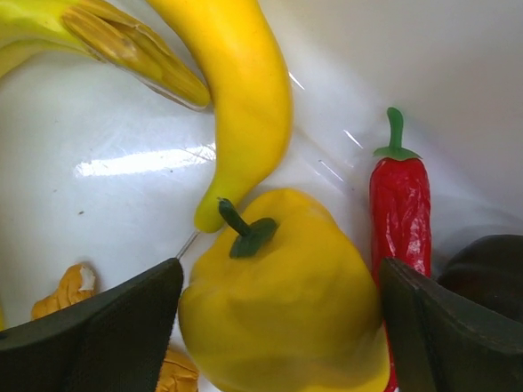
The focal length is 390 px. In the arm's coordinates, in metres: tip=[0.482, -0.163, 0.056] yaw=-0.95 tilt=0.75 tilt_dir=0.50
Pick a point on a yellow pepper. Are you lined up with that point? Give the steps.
Yellow pepper: at (292, 285)
Where the gripper would land, going straight down: (280, 266)
Error right in the picture ~ 0.001 m
Error up in the picture ~ 0.004 m
Picture right, in the arm's axes = (cos(yaw), sin(yaw)) = (cos(-0.95), sin(-0.95)) = (0.582, -0.813)
Picture up, in the arm's axes = (-sin(yaw), cos(yaw)) = (0.813, 0.582)
Move = error right * picture right + error up * picture up = 0.001 * (0.582, -0.813) + 0.004 * (0.813, 0.582) = (0.004, 0.002) m
Target = tip + move = (0.482, -0.163) + (0.004, 0.002) = (0.486, -0.161) m
Distance to move = sqrt(0.004**2 + 0.002**2) = 0.004 m
Lined up (within 0.02 m)? 0.004 < 0.02, so yes
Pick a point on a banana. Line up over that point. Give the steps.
Banana: at (252, 80)
Where the gripper would land, going straight down: (280, 266)
Error right in the picture ~ -0.009 m
Error up in the picture ~ 0.068 m
Picture right, in the arm's axes = (cos(yaw), sin(yaw)) = (cos(-0.95), sin(-0.95)) = (0.582, -0.813)
Picture up, in the arm's axes = (-sin(yaw), cos(yaw)) = (0.813, 0.582)
Move = error right * picture right + error up * picture up = -0.009 * (0.582, -0.813) + 0.068 * (0.813, 0.582) = (0.050, 0.047) m
Target = tip + move = (0.482, -0.163) + (0.050, 0.047) = (0.532, -0.116) m
Distance to move = sqrt(0.050**2 + 0.047**2) = 0.069 m
Lined up to begin with (within 0.02 m)? 0.069 >= 0.02, so no
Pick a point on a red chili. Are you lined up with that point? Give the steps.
Red chili: at (399, 209)
Where the gripper would land, going straight down: (280, 266)
Error right in the picture ~ 0.050 m
Error up in the picture ~ 0.021 m
Picture right, in the arm's axes = (cos(yaw), sin(yaw)) = (cos(-0.95), sin(-0.95)) = (0.582, -0.813)
Picture up, in the arm's axes = (-sin(yaw), cos(yaw)) = (0.813, 0.582)
Move = error right * picture right + error up * picture up = 0.050 * (0.582, -0.813) + 0.021 * (0.813, 0.582) = (0.046, -0.028) m
Target = tip + move = (0.482, -0.163) + (0.046, -0.028) = (0.528, -0.191) m
Distance to move = sqrt(0.046**2 + (-0.028)**2) = 0.054 m
Lined up (within 0.02 m)? 0.054 >= 0.02, so no
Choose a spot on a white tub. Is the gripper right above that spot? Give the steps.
White tub: at (497, 99)
Where the gripper would land, going straight down: (280, 266)
Error right in the picture ~ 0.108 m
Error up in the picture ~ 0.070 m
Picture right, in the arm's axes = (cos(yaw), sin(yaw)) = (cos(-0.95), sin(-0.95)) = (0.582, -0.813)
Picture up, in the arm's axes = (-sin(yaw), cos(yaw)) = (0.813, 0.582)
Move = error right * picture right + error up * picture up = 0.108 * (0.582, -0.813) + 0.070 * (0.813, 0.582) = (0.120, -0.047) m
Target = tip + move = (0.482, -0.163) + (0.120, -0.047) = (0.602, -0.210) m
Distance to move = sqrt(0.120**2 + (-0.047)**2) = 0.129 m
Lined up (within 0.02 m)? 0.129 >= 0.02, so no
